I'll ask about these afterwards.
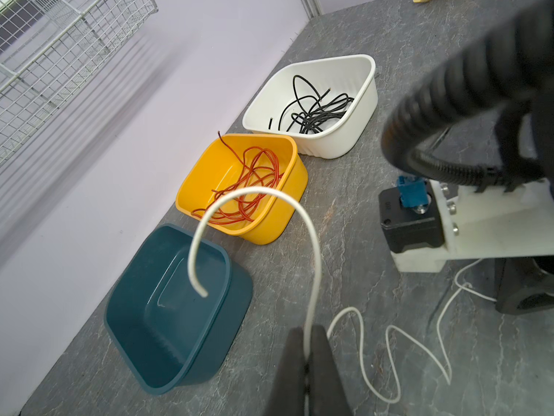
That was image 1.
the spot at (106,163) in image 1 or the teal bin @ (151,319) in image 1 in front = teal bin @ (151,319) in image 1
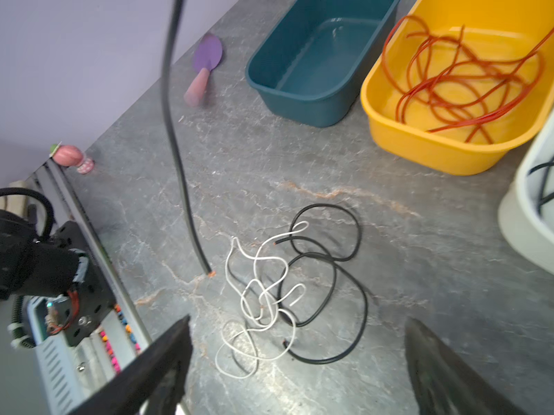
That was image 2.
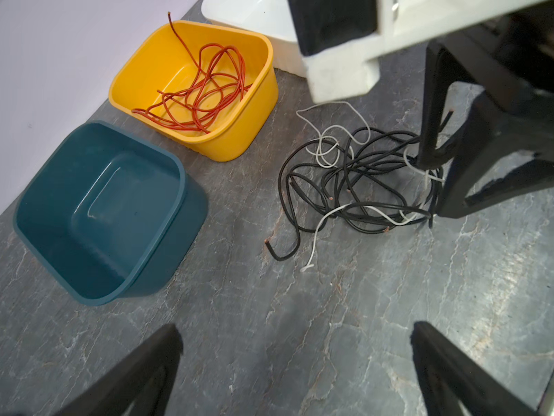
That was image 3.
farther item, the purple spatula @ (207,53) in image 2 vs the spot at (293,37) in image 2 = purple spatula @ (207,53) in image 2
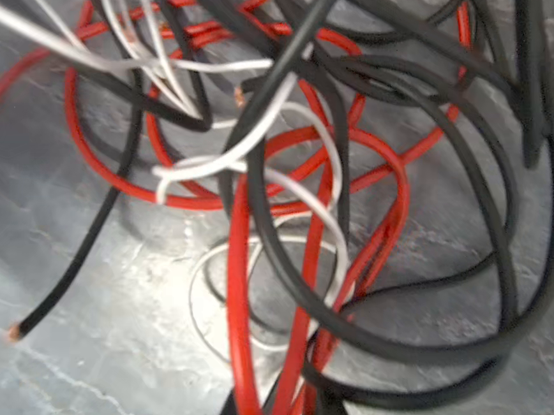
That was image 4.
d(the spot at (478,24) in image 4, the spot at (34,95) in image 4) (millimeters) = 144
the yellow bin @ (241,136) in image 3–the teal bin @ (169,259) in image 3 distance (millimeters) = 158
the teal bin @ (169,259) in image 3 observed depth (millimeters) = 270
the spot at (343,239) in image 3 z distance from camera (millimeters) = 245
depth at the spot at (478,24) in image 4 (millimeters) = 123
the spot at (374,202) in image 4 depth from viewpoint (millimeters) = 134
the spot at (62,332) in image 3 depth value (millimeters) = 318
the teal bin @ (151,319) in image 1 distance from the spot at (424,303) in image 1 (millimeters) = 426
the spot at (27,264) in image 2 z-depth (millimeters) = 303
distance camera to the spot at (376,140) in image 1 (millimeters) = 361
